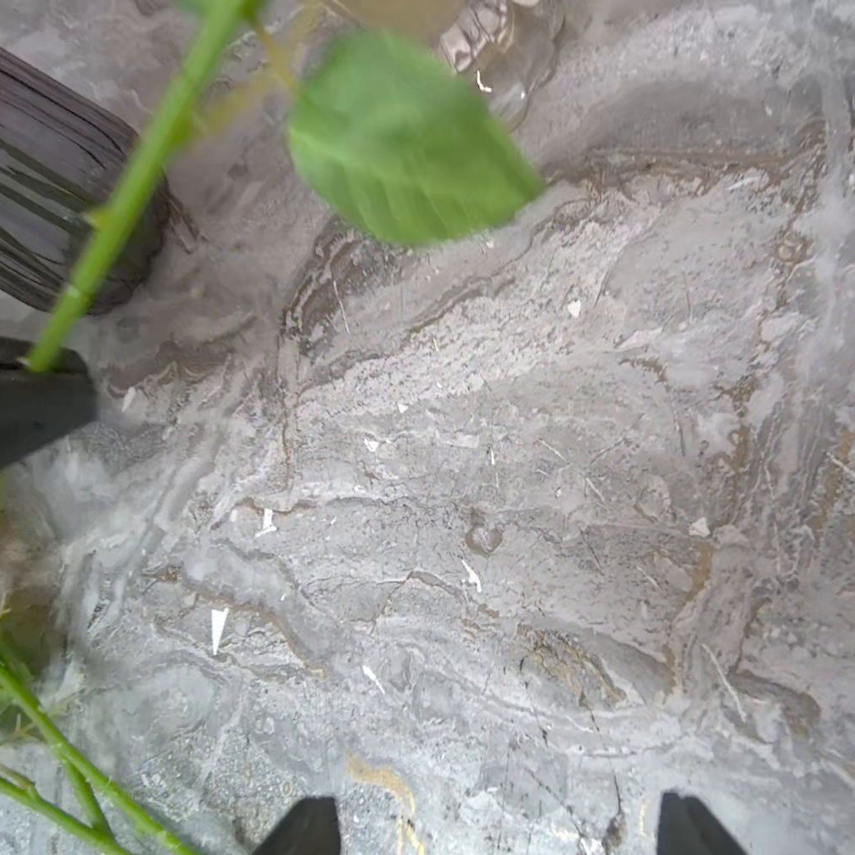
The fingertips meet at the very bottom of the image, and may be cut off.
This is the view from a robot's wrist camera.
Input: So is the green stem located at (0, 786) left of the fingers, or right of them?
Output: left
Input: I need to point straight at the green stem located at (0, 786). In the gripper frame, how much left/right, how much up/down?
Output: Left by 0.259 m, down by 0.165 m.
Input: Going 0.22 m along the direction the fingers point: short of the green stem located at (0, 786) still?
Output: No.
